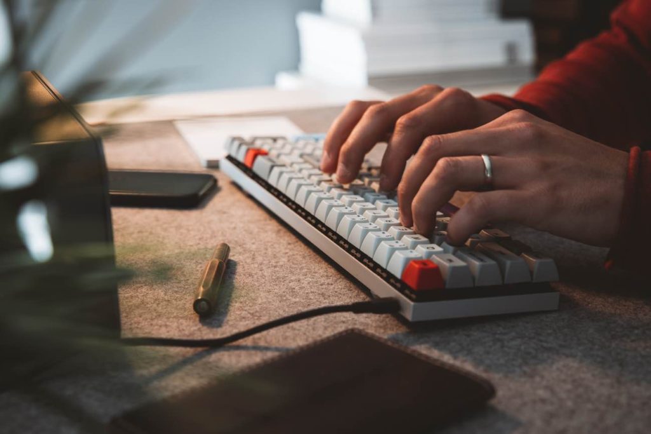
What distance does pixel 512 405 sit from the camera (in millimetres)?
346

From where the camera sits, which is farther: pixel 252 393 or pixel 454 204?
pixel 454 204

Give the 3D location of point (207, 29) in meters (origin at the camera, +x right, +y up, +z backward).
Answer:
(-0.32, 0.51, -1.82)

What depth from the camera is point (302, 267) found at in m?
0.53

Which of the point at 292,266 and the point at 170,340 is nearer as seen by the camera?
the point at 170,340

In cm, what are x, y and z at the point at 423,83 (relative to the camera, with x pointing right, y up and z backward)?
(20, 28, -139)

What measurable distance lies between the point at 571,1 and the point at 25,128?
64.3 inches

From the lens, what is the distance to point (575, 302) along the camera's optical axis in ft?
1.58

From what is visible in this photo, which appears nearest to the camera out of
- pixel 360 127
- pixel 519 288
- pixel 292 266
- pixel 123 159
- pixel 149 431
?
pixel 149 431

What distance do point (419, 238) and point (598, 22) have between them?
1.42m

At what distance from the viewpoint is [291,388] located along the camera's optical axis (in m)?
0.34

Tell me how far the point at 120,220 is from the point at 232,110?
0.52m

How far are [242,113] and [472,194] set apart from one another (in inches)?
19.8

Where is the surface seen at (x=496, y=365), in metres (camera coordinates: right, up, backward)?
(0.10, -0.09, -0.39)

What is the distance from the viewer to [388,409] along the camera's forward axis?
32cm

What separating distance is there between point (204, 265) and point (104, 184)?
0.55 ft

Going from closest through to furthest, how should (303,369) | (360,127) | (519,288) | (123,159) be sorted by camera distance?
(303,369)
(519,288)
(360,127)
(123,159)

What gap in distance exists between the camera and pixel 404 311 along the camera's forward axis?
0.43 meters

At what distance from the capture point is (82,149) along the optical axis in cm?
33

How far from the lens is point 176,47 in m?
1.80

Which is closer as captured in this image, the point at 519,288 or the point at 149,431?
the point at 149,431

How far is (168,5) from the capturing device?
275 millimetres

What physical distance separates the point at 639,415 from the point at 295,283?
0.25 metres
